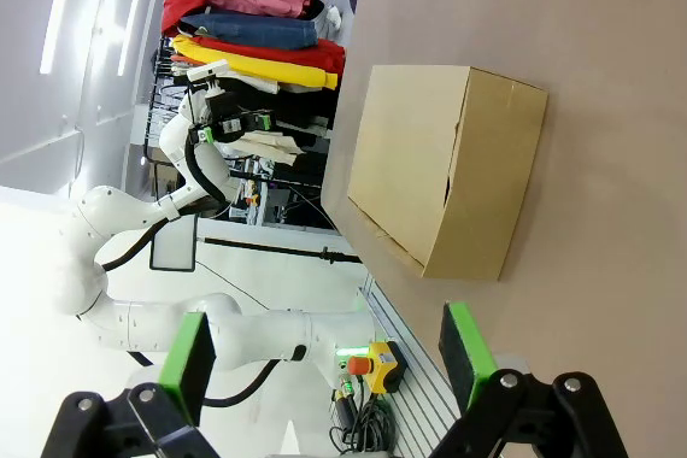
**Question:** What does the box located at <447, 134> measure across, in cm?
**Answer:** About 17.2 cm.

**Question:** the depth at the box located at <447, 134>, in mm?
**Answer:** 345 mm or so.

